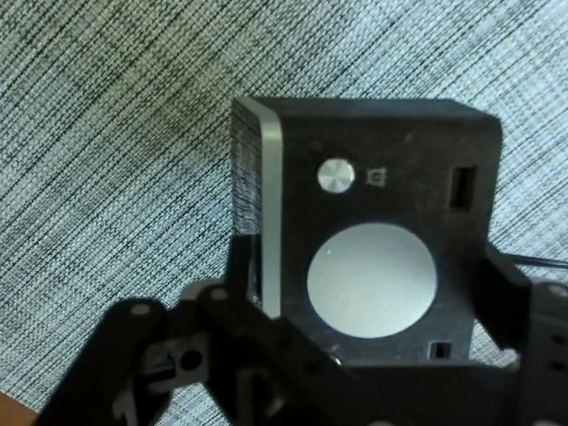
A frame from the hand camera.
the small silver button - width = 11 millimetres.
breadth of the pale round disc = 40 millimetres.
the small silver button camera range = 136 millimetres.
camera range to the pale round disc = 144 millimetres.
